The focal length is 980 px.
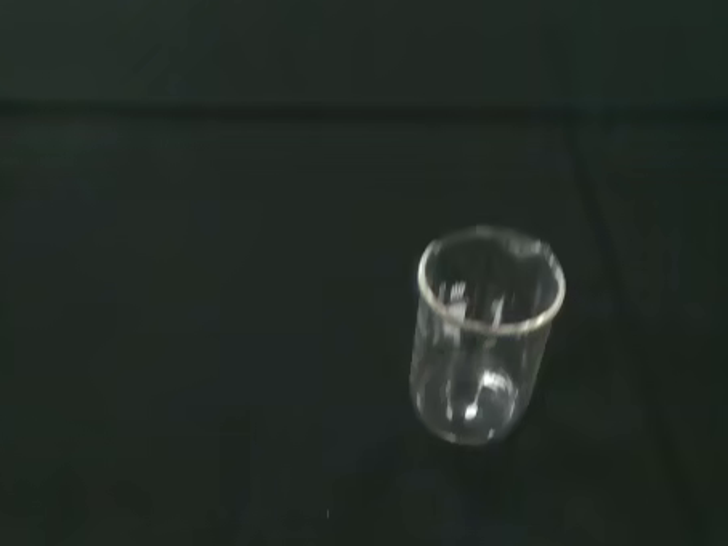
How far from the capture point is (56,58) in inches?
27.95

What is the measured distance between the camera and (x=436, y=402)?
0.49 metres

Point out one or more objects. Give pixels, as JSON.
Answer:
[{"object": "beaker", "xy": [485, 337]}]

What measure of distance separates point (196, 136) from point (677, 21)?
1.303 ft

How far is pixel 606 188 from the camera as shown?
0.65 metres

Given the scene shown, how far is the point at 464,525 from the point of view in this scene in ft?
1.55

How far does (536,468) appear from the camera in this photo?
1.634 ft

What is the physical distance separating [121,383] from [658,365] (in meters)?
0.29

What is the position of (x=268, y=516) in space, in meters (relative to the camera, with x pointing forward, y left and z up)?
(0.470, 0.046, -0.118)

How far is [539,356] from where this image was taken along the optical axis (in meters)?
0.47

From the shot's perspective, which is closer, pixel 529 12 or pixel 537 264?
pixel 537 264

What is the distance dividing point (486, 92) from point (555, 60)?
70 mm

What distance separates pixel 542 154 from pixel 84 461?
1.192ft

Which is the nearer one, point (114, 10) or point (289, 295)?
point (289, 295)

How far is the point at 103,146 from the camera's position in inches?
25.47

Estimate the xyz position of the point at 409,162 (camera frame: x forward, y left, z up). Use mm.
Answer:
(654, -30, 74)

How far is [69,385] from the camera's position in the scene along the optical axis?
1.688 feet

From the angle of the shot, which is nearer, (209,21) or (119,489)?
(119,489)
